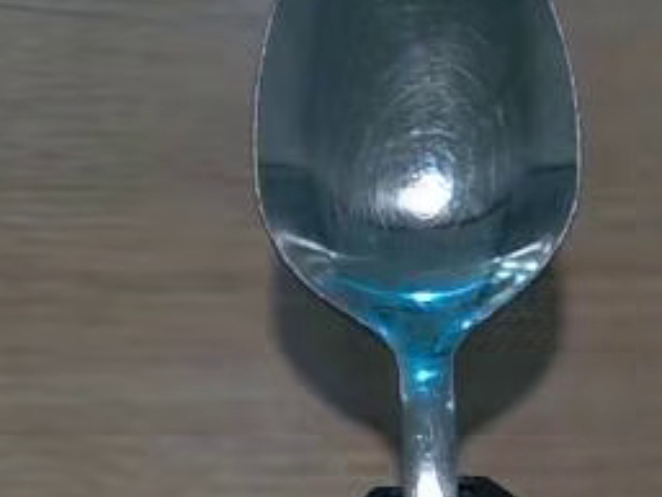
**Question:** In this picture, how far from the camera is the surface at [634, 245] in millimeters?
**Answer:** About 142 millimetres from the camera.

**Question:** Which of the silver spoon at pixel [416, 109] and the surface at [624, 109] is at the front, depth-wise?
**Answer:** Looks like the silver spoon at pixel [416, 109].

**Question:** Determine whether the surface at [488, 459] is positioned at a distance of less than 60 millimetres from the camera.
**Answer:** No.

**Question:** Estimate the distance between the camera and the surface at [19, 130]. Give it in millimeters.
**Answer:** It's 155 millimetres away.

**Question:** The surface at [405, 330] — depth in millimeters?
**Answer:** Around 115 millimetres.

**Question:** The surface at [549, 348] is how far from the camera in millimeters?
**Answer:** I'd estimate 133 millimetres.

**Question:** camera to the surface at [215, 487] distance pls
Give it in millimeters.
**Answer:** The camera is 122 millimetres from the surface at [215, 487].

